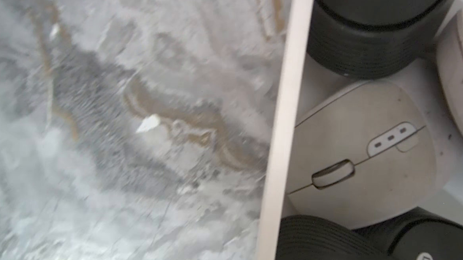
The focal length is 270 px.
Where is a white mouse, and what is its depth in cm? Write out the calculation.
Position in the image: (377, 149)
Edge pixels: (343, 88), (394, 216)
Size in pixels = √((394 - 343)² + (216 - 88)²) = 138 px
Real size ≈ 5.9 cm
Distance = focal length · real size / size in pixels = 270 · 5.9 / 138 = 11.5 cm
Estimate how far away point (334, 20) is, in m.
0.101
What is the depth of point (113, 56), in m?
0.139
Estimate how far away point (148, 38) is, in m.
0.140
